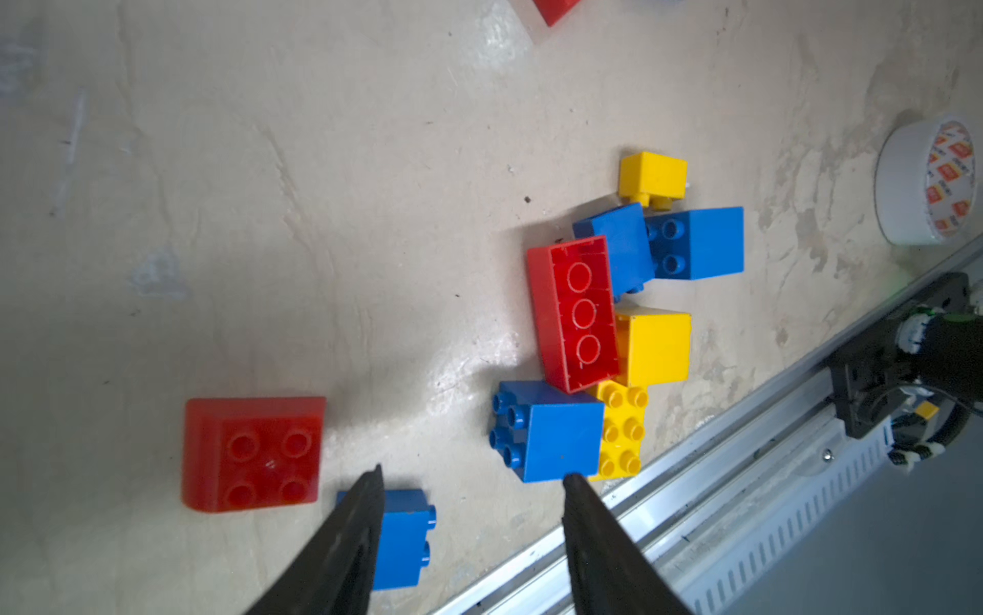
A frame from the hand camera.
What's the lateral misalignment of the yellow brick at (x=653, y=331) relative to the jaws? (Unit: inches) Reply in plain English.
To line the gripper up with the yellow brick at (x=653, y=331), it needs to move 3.4 inches to the right.
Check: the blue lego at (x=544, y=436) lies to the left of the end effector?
No.
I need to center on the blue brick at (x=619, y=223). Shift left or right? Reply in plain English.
In the photo, the blue brick at (x=619, y=223) is found to the right of the gripper.
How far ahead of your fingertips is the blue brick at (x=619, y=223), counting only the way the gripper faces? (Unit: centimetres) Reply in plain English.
The axial distance from the jaws to the blue brick at (x=619, y=223) is 10.6 centimetres.
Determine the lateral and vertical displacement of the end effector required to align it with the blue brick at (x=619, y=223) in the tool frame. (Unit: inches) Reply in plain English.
Aligning the claw with the blue brick at (x=619, y=223) in the gripper frame takes 2.9 inches to the right and 1.7 inches up.
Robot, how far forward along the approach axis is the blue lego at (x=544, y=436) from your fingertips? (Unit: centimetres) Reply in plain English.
Looking down the gripper's axis, the fingertips are behind the blue lego at (x=544, y=436) by 4.4 centimetres.
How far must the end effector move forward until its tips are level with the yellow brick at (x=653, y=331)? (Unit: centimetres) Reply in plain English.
The along-axis distance from the fingertips to the yellow brick at (x=653, y=331) works out to 7.6 centimetres.
